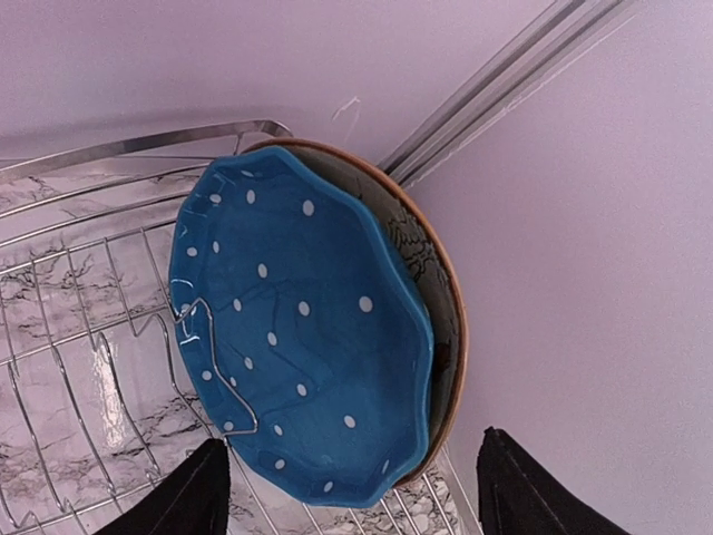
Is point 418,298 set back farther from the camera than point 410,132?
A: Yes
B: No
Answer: B
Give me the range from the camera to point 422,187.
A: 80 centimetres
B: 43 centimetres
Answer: B
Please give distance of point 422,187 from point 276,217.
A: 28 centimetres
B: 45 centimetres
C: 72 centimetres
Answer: A
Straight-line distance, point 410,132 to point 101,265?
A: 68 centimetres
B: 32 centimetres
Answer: B
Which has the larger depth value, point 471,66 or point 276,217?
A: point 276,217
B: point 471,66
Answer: B
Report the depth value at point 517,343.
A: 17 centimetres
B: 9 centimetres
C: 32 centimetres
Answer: C
